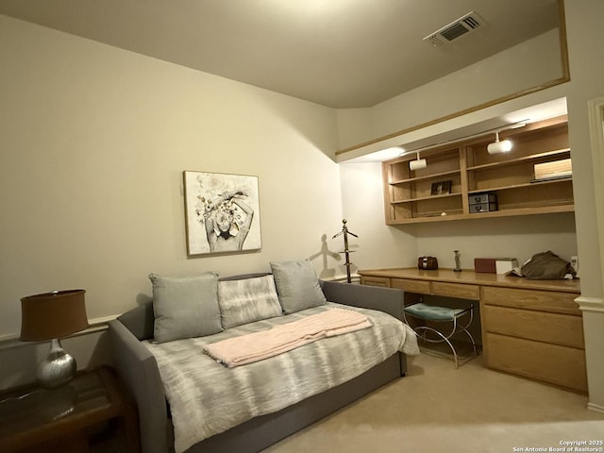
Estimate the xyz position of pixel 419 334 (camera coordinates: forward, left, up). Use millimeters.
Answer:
(3643, -1340, -1233)

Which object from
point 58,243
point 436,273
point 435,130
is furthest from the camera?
point 436,273

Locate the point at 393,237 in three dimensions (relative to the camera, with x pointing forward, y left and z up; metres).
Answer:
(3.87, -1.10, -0.13)

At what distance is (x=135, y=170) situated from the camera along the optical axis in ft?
8.13

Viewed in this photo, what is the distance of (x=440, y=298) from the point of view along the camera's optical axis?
11.9 ft

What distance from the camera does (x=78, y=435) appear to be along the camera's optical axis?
5.24 feet

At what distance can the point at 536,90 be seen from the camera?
2.23m

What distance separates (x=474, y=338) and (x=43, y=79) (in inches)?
170

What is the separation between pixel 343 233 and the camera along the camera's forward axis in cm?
363

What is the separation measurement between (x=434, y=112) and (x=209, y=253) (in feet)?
8.82

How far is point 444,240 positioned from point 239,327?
2.52 m

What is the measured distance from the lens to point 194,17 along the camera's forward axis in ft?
7.09

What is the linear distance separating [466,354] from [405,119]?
2.54 meters

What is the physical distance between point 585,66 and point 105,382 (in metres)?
3.53

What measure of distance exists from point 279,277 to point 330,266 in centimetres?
92

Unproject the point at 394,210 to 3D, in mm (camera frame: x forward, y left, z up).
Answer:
(3881, -1130, 189)

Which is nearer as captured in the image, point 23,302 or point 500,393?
point 23,302

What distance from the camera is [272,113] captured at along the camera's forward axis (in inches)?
131

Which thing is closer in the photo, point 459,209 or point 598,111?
point 598,111

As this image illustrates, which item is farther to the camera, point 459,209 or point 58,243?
point 459,209

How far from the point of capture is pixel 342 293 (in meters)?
3.15

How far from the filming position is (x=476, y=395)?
2289 mm

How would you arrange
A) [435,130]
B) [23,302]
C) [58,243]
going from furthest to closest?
[435,130] > [58,243] > [23,302]
